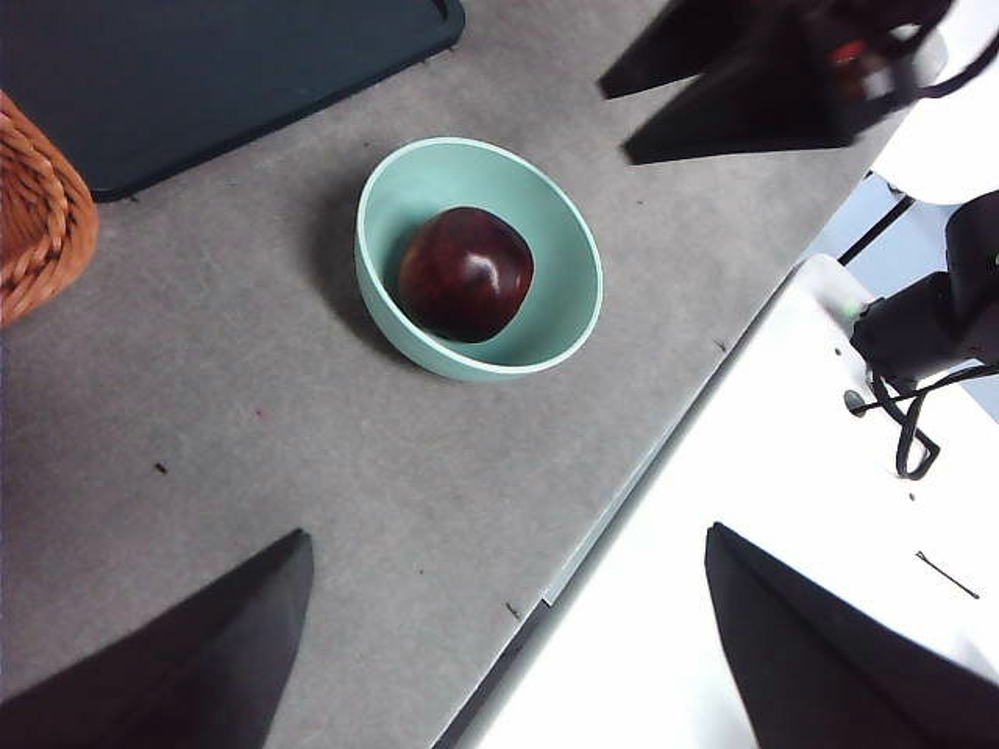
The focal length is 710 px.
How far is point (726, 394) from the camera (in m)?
0.434
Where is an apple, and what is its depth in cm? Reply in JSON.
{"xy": [465, 272], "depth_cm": 31.4}
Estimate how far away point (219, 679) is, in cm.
9.1
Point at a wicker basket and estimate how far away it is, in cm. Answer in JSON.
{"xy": [47, 206], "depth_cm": 23.7}
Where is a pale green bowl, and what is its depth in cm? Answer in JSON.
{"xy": [434, 175], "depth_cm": 35.1}
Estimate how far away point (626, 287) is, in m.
0.429
